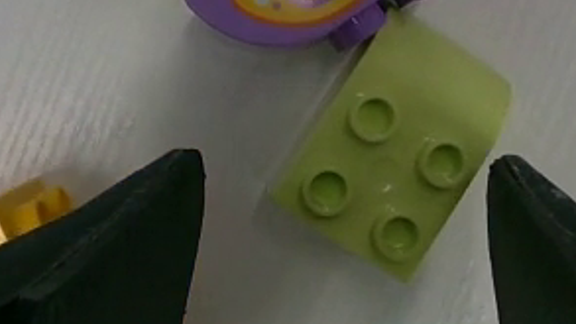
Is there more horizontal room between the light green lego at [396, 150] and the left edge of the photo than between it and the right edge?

yes

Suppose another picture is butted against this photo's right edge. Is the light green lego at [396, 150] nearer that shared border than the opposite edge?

yes

